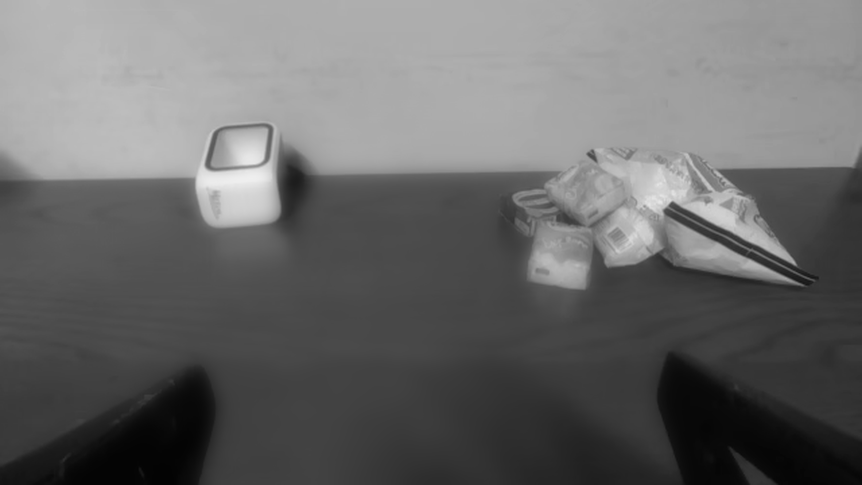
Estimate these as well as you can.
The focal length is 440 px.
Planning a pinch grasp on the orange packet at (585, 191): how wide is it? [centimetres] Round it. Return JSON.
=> {"answer_cm": 6}
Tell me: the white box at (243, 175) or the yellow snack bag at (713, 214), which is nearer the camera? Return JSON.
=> {"answer": "yellow snack bag"}
